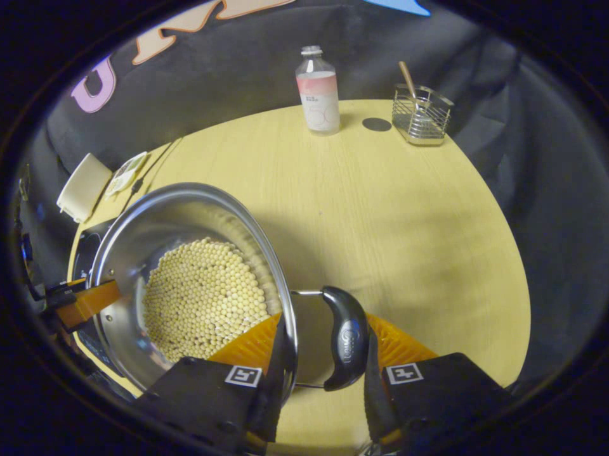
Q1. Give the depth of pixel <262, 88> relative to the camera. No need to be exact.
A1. 35 cm.

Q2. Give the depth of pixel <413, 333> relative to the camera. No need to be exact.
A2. 16 cm.

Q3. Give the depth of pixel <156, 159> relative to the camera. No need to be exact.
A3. 42 cm.

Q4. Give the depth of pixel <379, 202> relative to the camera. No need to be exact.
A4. 25 cm.

